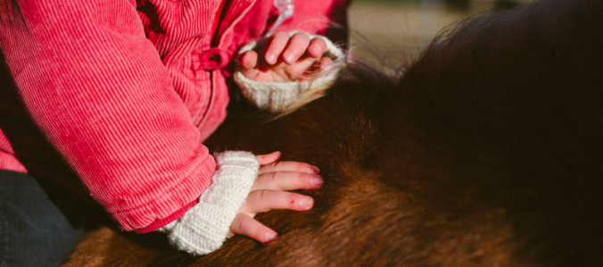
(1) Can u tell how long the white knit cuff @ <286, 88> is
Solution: 8.0 cm
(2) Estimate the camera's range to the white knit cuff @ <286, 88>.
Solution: 52.0 cm
